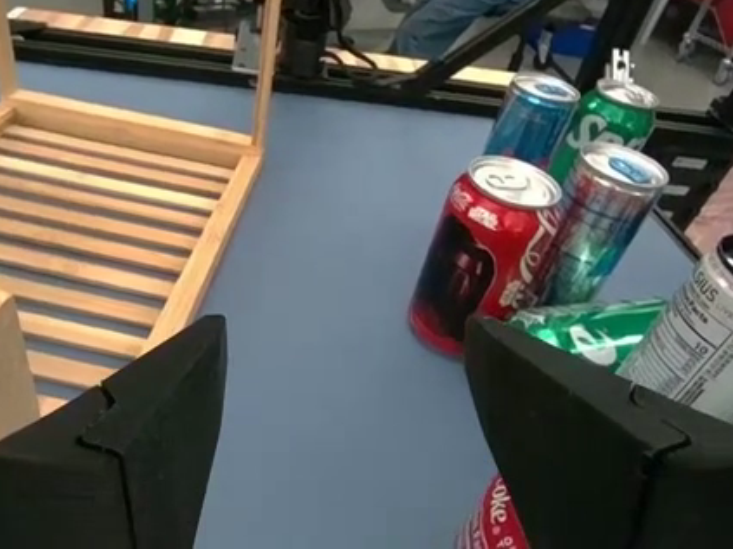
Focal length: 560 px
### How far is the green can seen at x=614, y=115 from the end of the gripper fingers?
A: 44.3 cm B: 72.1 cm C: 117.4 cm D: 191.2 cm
A

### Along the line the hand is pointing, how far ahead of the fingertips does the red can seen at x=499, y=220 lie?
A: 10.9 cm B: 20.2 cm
B

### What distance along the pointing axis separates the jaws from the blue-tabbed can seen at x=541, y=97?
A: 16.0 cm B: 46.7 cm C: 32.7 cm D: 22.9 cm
C

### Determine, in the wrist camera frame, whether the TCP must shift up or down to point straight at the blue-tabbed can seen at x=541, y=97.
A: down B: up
B

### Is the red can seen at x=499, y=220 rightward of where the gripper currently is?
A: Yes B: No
A

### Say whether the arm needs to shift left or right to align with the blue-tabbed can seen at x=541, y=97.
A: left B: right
B

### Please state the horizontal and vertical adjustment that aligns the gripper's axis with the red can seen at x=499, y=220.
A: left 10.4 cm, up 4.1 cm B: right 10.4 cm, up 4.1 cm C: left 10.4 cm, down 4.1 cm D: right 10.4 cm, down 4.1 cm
D

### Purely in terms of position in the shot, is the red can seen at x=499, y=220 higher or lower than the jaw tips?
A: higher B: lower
A

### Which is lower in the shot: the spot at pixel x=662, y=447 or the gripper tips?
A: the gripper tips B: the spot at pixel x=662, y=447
B

